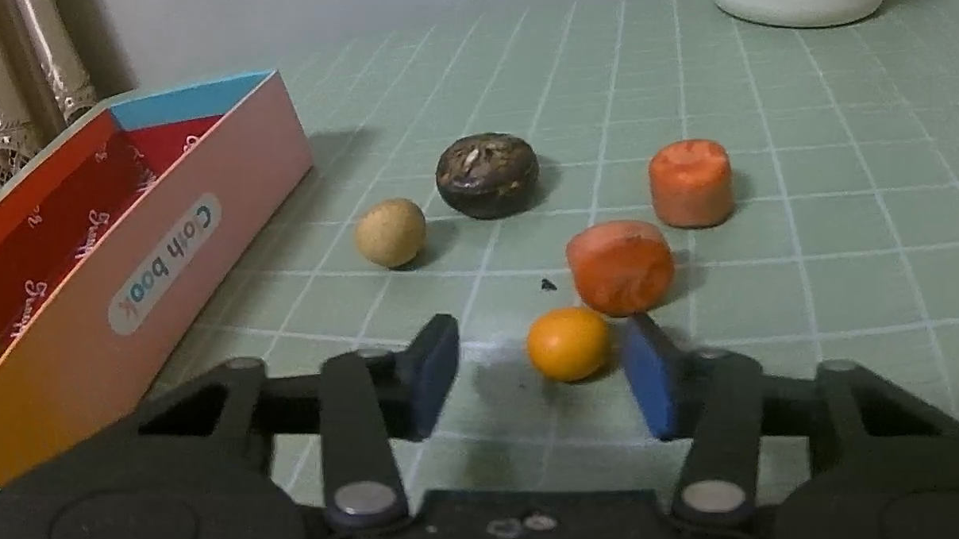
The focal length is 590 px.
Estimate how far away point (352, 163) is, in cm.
30.5
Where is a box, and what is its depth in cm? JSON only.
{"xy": [159, 237], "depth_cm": 20.0}
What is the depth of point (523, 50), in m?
0.38
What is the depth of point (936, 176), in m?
0.20
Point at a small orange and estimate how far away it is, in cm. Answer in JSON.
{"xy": [568, 342], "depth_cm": 15.5}
